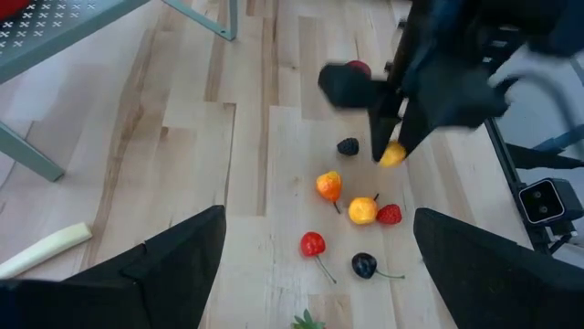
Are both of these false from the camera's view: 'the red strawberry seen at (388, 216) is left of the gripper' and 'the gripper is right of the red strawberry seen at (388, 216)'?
Yes
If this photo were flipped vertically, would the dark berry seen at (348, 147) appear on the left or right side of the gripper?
Right
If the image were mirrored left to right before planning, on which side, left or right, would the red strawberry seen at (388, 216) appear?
Left
